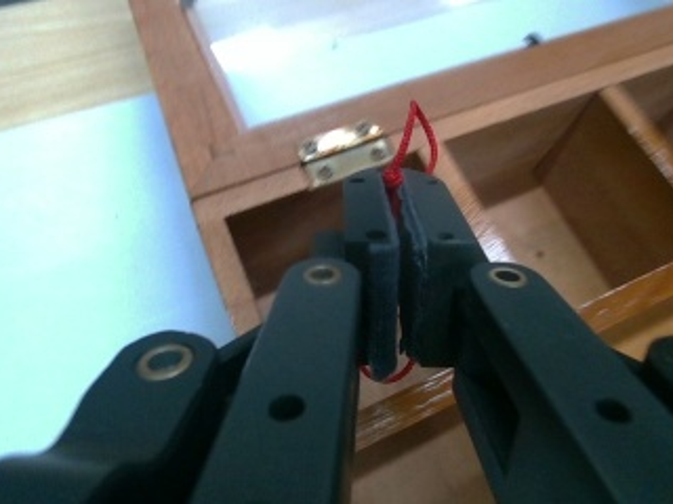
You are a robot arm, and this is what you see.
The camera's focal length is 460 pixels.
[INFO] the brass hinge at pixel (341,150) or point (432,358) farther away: The brass hinge at pixel (341,150).
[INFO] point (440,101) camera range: 14 cm.
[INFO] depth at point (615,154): 14 cm.
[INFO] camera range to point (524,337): 6 cm.
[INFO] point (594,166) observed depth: 15 cm.
